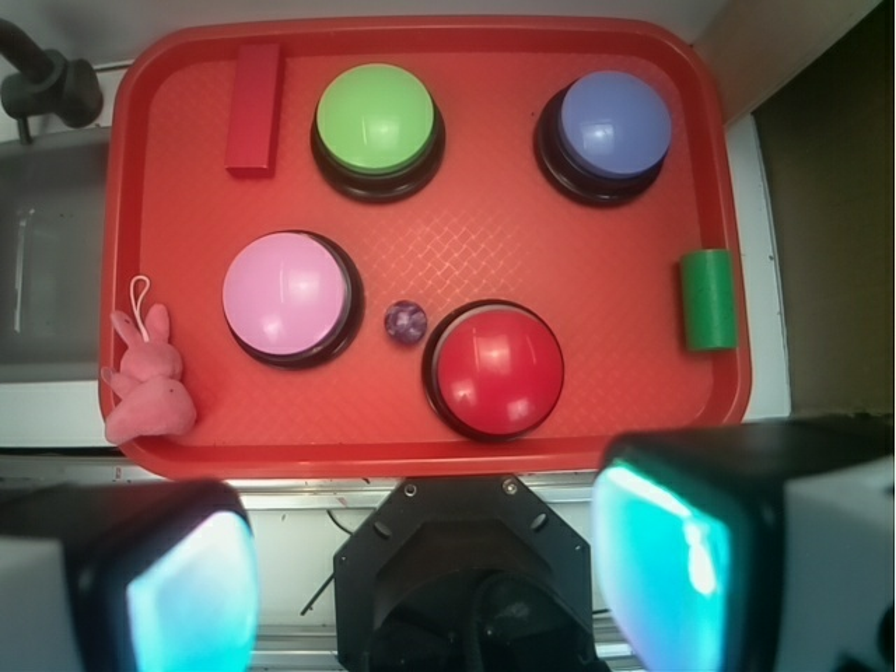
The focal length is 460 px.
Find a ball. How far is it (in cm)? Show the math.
Pixel: (405, 322)
Endpoints: (406, 301), (406, 345)
Apparent size = 345 - 301 = 44 px
Real size ≈ 2.6 cm
Depth = focal length × real size / apparent size = 460 × 2.6 / 44 = 27.2 cm
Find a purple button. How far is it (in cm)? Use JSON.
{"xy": [613, 130], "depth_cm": 26.9}
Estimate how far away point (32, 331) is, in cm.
29.1
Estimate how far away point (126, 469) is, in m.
0.28
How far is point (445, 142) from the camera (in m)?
0.29
